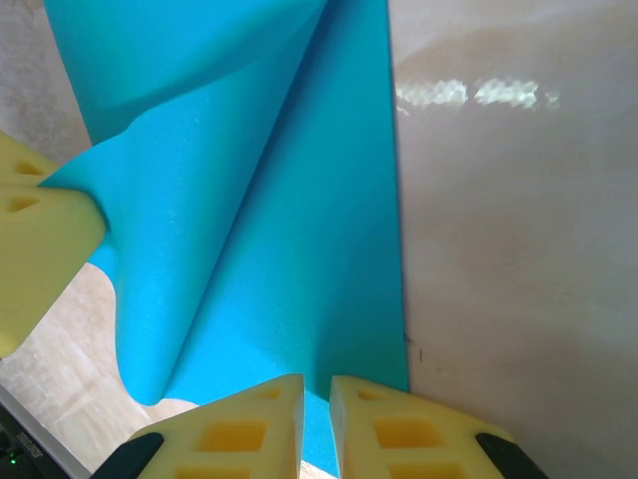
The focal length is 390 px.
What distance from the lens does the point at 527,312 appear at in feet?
0.201

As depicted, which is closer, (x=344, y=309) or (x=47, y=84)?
(x=344, y=309)

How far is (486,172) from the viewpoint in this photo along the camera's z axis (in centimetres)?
5.8

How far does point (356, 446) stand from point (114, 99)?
98 mm

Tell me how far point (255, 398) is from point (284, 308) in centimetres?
2.2

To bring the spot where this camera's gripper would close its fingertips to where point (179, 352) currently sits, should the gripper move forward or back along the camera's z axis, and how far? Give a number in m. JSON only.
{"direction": "forward", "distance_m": 0.033}

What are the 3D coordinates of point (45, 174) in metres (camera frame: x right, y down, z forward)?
(-0.064, -0.016, 0.091)

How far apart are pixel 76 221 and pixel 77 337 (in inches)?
5.01

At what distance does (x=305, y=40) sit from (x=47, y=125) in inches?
4.61

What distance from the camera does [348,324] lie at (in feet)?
0.267

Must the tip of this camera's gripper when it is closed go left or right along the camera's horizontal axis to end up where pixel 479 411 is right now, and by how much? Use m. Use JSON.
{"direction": "right", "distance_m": 0.029}

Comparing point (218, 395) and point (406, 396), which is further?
point (218, 395)

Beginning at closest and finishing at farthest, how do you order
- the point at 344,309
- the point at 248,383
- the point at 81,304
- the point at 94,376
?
the point at 344,309 < the point at 248,383 < the point at 81,304 < the point at 94,376

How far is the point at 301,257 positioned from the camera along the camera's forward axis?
83 millimetres

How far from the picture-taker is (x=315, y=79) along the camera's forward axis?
0.218 feet

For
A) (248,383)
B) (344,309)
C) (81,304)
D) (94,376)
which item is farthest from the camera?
(94,376)

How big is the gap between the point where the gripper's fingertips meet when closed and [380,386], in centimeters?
1.8

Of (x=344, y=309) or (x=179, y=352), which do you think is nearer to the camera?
(x=344, y=309)

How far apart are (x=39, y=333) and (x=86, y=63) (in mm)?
190

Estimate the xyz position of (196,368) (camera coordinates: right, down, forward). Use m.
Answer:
(-0.039, 0.040, 0.125)

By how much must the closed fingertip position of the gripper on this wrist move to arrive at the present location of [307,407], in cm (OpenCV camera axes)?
(-0.4, 0.6, 0.5)

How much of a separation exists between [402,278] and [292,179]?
0.028 metres

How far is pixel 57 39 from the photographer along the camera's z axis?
0.348 feet

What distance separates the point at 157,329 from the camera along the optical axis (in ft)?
0.328

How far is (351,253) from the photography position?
7.5 centimetres

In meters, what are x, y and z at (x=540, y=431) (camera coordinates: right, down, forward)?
(0.038, 0.032, 0.066)

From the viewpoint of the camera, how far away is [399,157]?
0.214 ft
